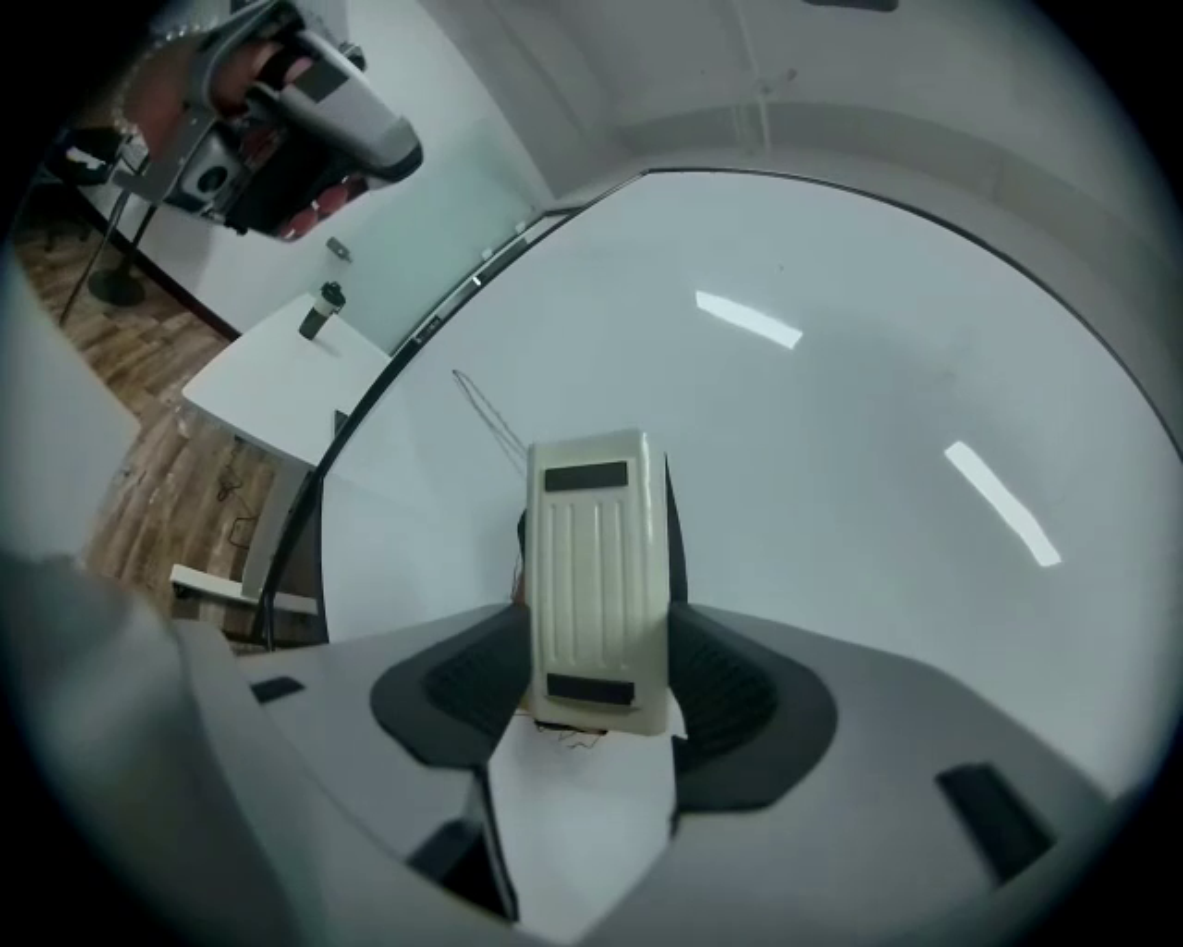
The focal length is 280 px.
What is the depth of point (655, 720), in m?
0.072
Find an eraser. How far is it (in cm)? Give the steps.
Location: (596, 557)
Edges: (525, 582), (668, 582)
Span in pixels = 668 - 525 = 143 px
Actual span: about 5.0 cm
Distance from the camera = focal length * actual span / span in pixels = 280 * 5.0 / 143 = 9.8 cm
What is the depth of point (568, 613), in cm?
8.9
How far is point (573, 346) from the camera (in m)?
0.235
